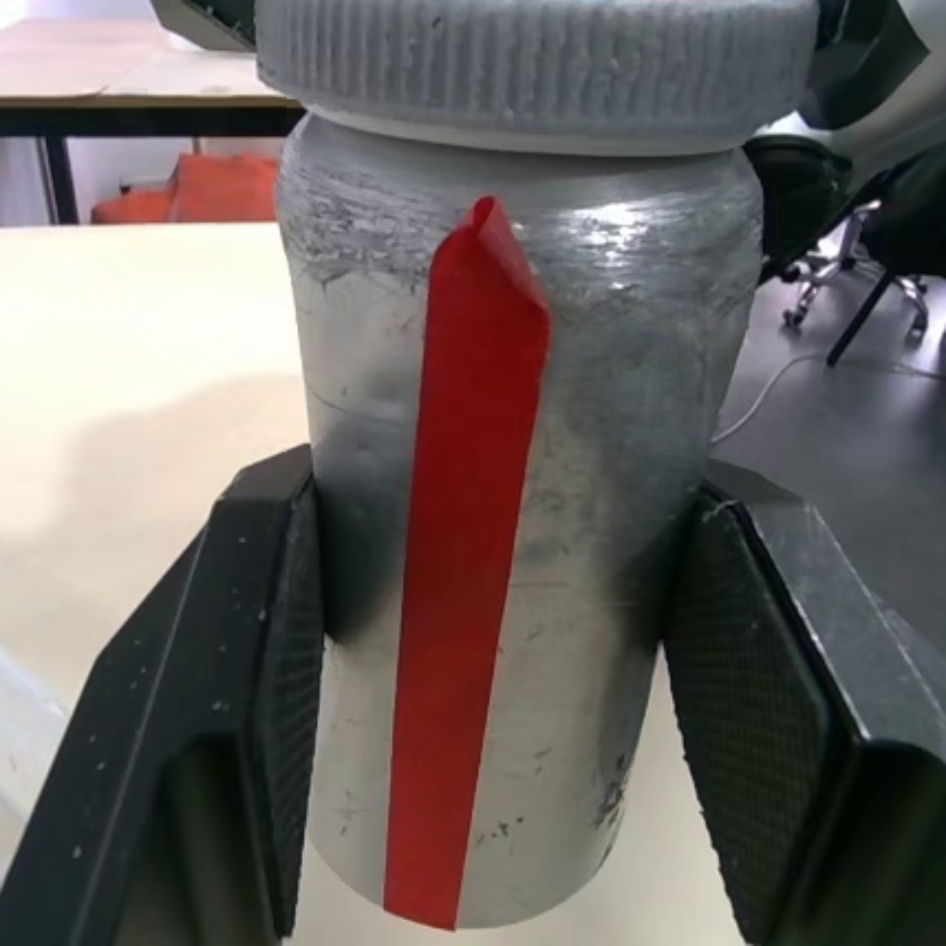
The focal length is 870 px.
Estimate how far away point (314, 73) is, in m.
0.067
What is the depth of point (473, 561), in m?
0.077
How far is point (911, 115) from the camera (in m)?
0.295
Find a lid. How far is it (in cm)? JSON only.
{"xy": [523, 54], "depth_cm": 6.0}
